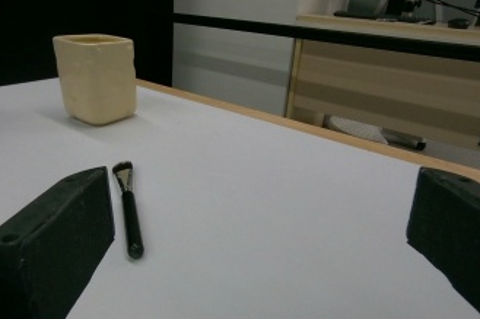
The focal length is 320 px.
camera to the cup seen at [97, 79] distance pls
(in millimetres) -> 403
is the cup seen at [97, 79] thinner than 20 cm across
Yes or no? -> Yes
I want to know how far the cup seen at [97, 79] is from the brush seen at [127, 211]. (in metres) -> 0.224
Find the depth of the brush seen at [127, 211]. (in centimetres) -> 25.5
